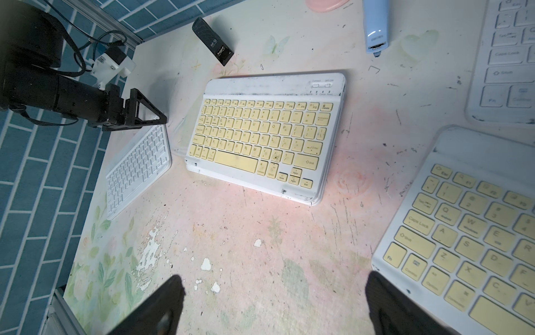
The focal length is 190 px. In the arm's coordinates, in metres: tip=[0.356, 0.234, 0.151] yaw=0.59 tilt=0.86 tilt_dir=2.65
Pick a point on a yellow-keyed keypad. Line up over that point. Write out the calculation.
Yellow-keyed keypad: at (260, 136)
Spot straight below the gripper: (330, 253)
Offset right in the picture ≈ -0.082 m
Offset up in the picture ≈ 0.142 m
Picture right, in the arm's axes = (cos(yaw), sin(yaw)) = (cos(0.59), sin(0.59)) = (0.831, 0.556)
Picture up, in the arm's axes = (-sin(yaw), cos(yaw)) = (-0.556, 0.831)
Move = offset right × picture right + offset up × picture up = -0.082 × (0.831, 0.556) + 0.142 × (-0.556, 0.831) = (-0.147, 0.072) m
New position = tip + move = (0.356, 0.234) + (-0.147, 0.072) = (0.209, 0.306) m
Distance to move = √((-0.147)² + 0.072²) = 0.164 m
Already lined up (within 0.02 m)? 0.164 ≥ 0.02, so no
